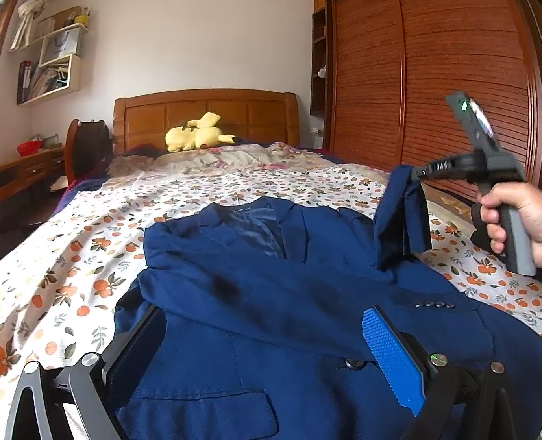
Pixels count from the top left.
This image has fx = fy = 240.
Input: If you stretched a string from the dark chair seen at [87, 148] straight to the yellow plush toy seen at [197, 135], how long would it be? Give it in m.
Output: 0.751 metres.
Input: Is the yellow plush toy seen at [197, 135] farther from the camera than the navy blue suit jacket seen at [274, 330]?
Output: Yes.
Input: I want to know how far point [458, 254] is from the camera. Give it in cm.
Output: 41.6 centimetres.
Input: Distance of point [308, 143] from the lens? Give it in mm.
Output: 2147 millimetres.
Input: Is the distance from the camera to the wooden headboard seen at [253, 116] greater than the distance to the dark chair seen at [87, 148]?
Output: Yes.
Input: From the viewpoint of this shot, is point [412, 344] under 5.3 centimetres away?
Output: No.
